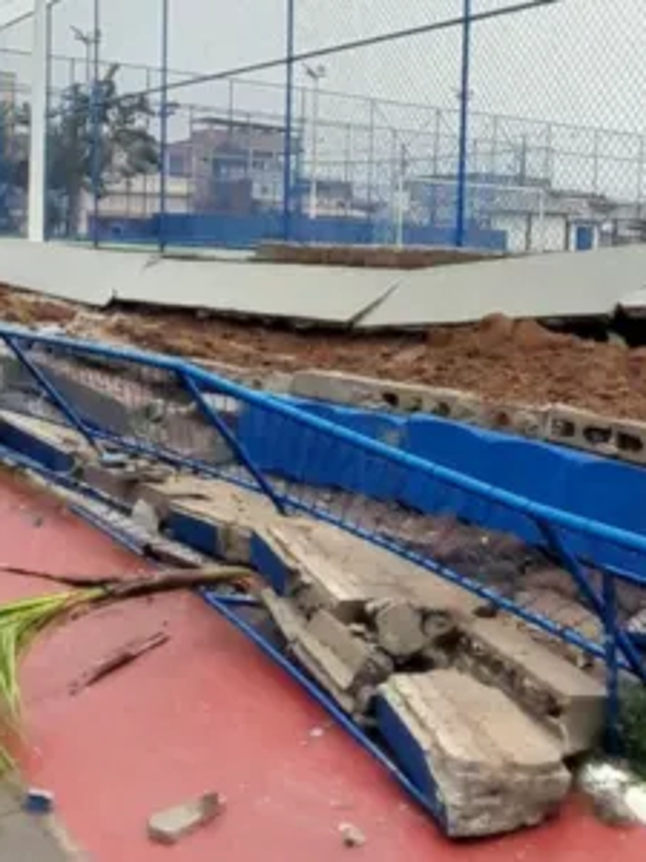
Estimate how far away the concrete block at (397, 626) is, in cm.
414.5
